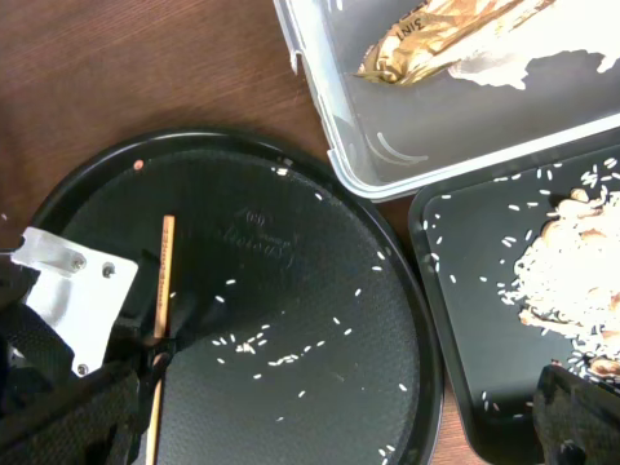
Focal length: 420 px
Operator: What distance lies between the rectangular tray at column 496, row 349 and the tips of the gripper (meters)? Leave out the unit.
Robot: 0.230
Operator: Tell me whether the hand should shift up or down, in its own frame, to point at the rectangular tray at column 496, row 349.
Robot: down
